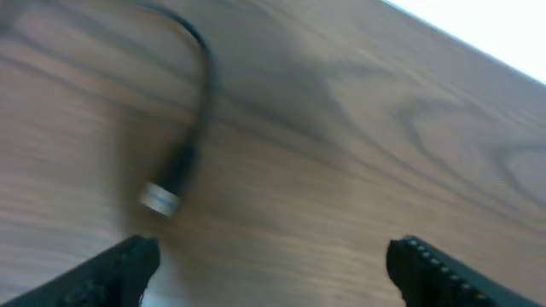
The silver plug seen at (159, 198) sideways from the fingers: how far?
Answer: left: 65 millimeters
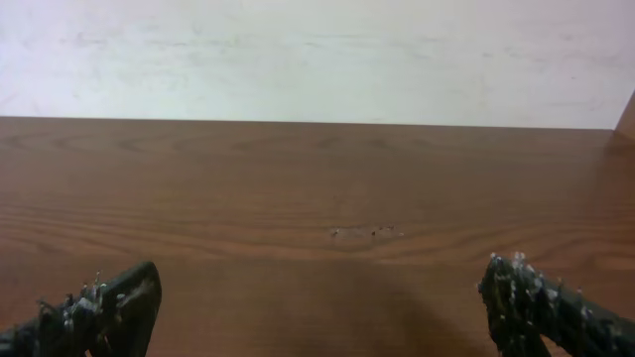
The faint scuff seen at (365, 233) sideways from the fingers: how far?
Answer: right: 55 millimeters
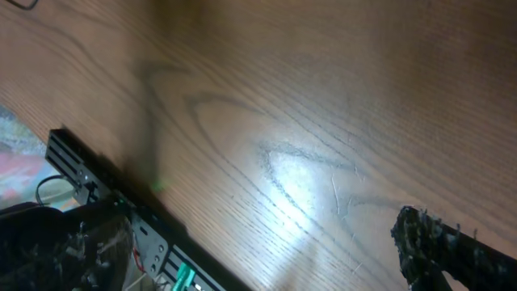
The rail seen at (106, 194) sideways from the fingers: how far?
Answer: left: 217 millimeters
